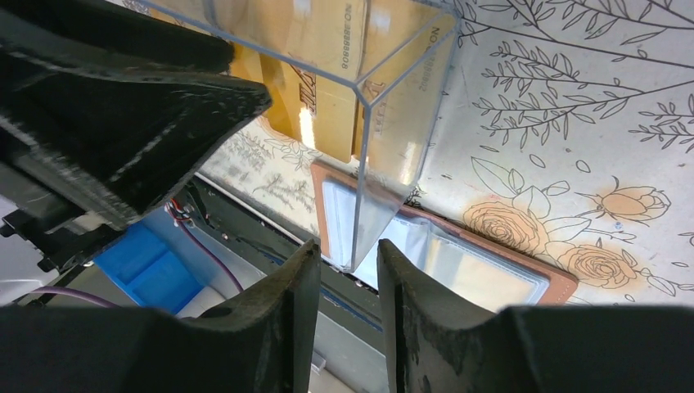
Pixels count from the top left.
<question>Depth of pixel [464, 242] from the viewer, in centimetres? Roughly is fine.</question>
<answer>About 19 centimetres.</answer>
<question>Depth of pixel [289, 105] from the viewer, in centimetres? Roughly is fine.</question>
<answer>About 20 centimetres.</answer>
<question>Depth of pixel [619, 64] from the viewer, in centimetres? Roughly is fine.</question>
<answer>About 10 centimetres.</answer>
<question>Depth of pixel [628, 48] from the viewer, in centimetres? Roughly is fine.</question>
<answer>About 10 centimetres.</answer>
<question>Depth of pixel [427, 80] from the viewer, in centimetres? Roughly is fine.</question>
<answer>About 13 centimetres.</answer>
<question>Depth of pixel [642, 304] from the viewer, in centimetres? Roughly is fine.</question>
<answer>About 16 centimetres.</answer>
